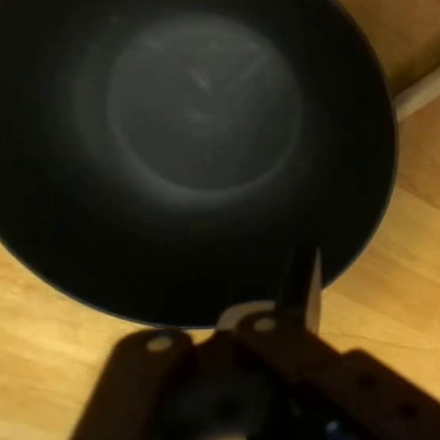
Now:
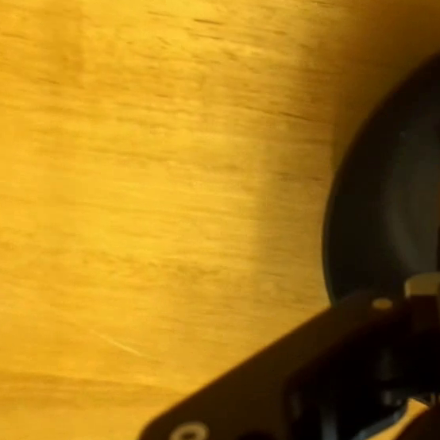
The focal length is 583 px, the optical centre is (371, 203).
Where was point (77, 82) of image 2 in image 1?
out of view
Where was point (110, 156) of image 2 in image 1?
out of view
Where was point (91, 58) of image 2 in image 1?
out of view
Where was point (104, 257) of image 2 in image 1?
out of view
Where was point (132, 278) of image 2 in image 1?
out of view
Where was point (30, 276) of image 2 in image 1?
out of view
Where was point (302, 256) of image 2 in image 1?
out of view
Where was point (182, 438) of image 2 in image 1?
on the gripper
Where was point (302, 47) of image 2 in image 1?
out of view
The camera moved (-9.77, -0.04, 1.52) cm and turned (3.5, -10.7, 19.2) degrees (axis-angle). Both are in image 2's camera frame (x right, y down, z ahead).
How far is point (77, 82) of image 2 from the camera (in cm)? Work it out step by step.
Same point in image 1: out of view, so can't triangulate
Depth ≈ 25.4 cm
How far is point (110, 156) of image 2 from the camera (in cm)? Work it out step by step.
Same point in image 1: out of view, so can't triangulate
Depth ≈ 26.7 cm
